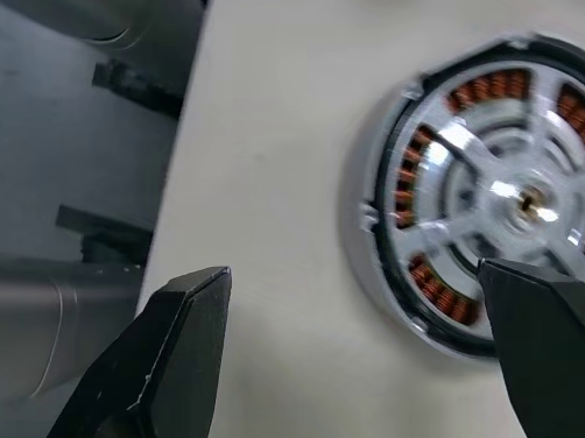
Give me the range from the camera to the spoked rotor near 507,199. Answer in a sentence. The depth is 13.4 centimeters.
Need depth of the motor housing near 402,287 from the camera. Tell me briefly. 13.8 centimeters, roughly.
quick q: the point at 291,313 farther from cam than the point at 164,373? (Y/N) Y
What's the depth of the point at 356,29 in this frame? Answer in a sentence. That's 15.8 centimeters.
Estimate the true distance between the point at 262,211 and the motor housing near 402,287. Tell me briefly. Approximately 5.1 centimeters.
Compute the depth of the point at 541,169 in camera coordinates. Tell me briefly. Roughly 13.5 centimeters from the viewpoint.
